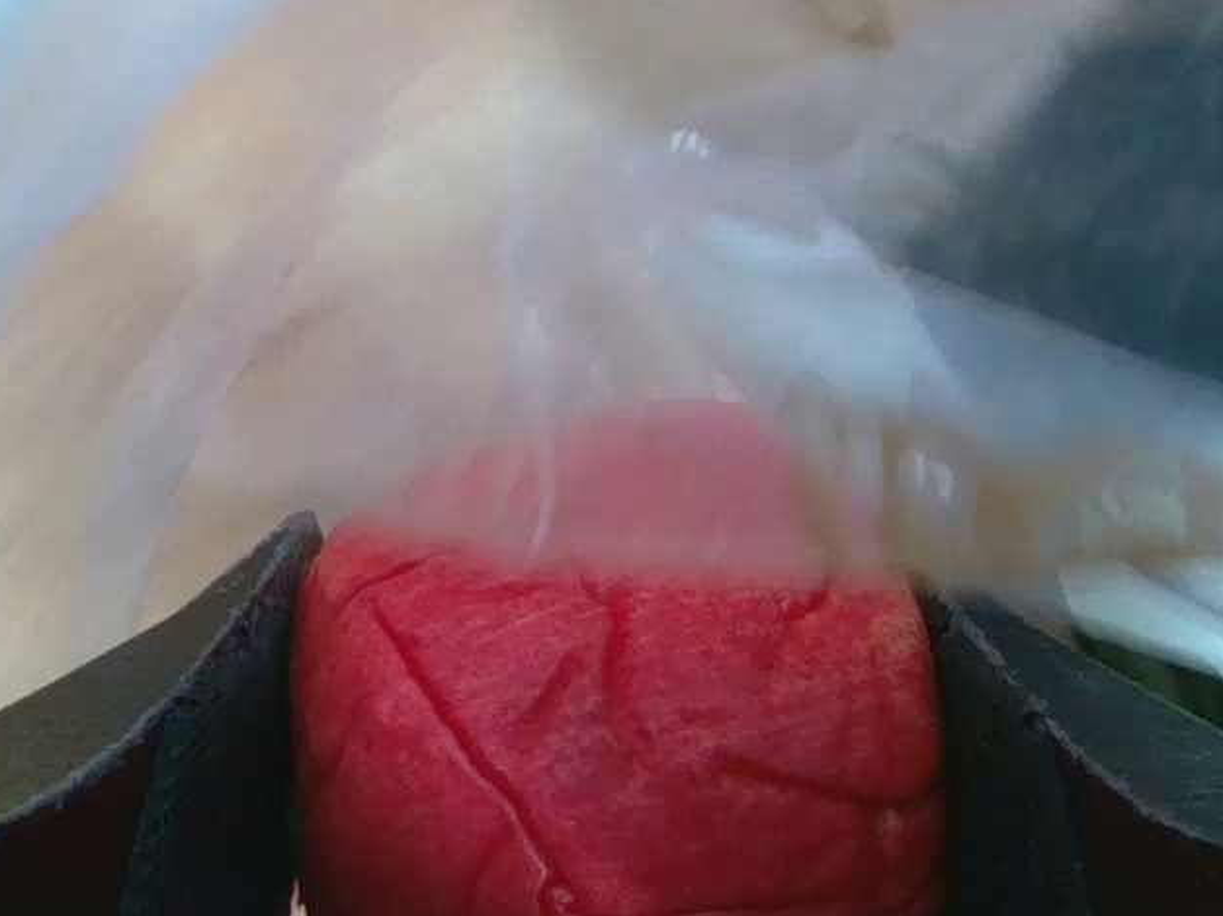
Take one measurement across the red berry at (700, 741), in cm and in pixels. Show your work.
Physical size ≈ 5.6 cm
Opposite edges: (298, 763), (938, 728)
Size in pixels = √((938 - 298)² + (763 - 728)²) = 641 px
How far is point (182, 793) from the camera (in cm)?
9.0
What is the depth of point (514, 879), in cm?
9.9
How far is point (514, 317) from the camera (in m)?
0.177
